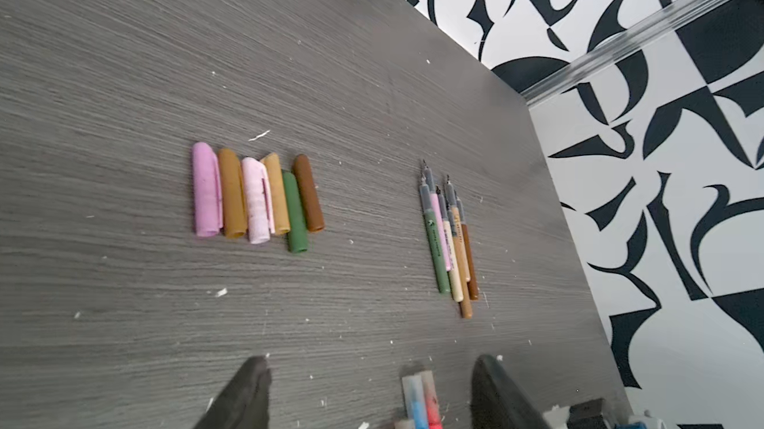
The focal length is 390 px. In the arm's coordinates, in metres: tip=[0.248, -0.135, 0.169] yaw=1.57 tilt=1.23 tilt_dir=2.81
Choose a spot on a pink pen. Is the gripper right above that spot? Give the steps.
Pink pen: pixel (205, 164)
Where the gripper would land: (138, 425)
Offset right in the picture ≈ -0.007 m (measured parallel to the ground, though from here the point appears right of the landing spot)
Offset up in the picture ≈ 0.135 m
Picture right, in the arm's axes = (cos(yaw), sin(yaw)) = (cos(1.57), sin(1.57)) = (0.001, 1.000)
Picture up, in the arm's axes = (-sin(yaw), cos(yaw)) = (-1.000, 0.001)
Move = offset right * picture right + offset up * picture up = -0.007 * (0.001, 1.000) + 0.135 * (-1.000, 0.001) = (-0.135, -0.007) m
New position = tip + move = (0.248, -0.135) + (-0.135, -0.007) = (0.113, -0.142) m
Distance to move = sqrt((-0.135)^2 + (-0.007)^2) = 0.135 m
Lined up (within 0.02 m)? 0.135 >= 0.02, so no
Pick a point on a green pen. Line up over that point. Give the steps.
Green pen: pixel (424, 191)
Where the gripper would land: (138, 425)
Offset right in the picture ≈ 0.231 m
Offset up in the picture ≈ 0.217 m
Picture right, in the arm's axes = (cos(yaw), sin(yaw)) = (cos(1.57), sin(1.57)) = (0.001, 1.000)
Picture up, in the arm's axes = (-sin(yaw), cos(yaw)) = (-1.000, 0.001)
Move = offset right * picture right + offset up * picture up = 0.231 * (0.001, 1.000) + 0.217 * (-1.000, 0.001) = (-0.217, 0.231) m
New position = tip + move = (0.248, -0.135) + (-0.217, 0.231) = (0.031, 0.096) m
Distance to move = sqrt((-0.217)^2 + 0.231^2) = 0.317 m
Already lined up (within 0.02 m)? 0.317 >= 0.02, so no
